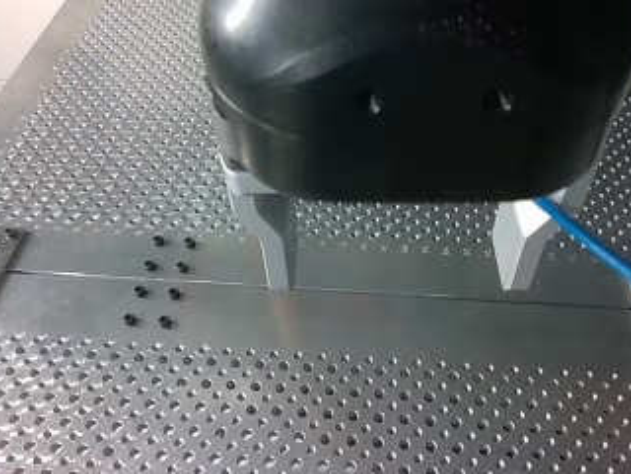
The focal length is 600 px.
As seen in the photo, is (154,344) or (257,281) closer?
(154,344)

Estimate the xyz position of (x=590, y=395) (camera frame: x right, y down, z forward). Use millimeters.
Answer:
(220, 127, 466)

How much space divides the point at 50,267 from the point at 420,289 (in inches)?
13.50

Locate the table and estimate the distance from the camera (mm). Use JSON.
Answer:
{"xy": [225, 415], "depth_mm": 467}

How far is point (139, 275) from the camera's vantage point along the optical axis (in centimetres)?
56.2

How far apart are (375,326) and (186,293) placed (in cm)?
17.3

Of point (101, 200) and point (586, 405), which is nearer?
point (586, 405)

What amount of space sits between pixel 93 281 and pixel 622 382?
466 mm

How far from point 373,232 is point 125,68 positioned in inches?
16.21

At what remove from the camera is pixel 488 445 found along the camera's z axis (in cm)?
44.4

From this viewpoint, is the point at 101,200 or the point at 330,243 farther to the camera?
the point at 101,200

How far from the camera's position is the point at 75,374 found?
497 mm

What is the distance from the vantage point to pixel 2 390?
0.490 metres

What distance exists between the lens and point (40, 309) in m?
0.541

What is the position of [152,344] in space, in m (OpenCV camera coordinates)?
(-0.137, 0.091, 0.513)

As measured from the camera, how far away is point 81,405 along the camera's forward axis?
1.571ft

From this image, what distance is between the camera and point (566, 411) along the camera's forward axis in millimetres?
458

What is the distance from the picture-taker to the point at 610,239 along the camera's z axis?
572mm
